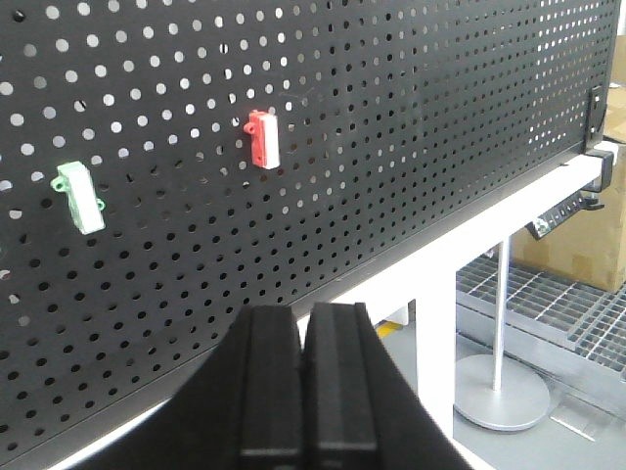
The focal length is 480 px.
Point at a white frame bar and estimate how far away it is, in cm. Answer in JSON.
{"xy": [489, 220], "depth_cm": 56.3}
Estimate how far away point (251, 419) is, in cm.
7.0
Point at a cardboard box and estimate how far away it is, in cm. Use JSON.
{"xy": [587, 258], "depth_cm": 140.0}
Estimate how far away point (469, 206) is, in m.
0.55
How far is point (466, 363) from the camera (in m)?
1.45
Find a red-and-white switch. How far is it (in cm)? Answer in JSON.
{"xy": [265, 137], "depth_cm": 32.8}
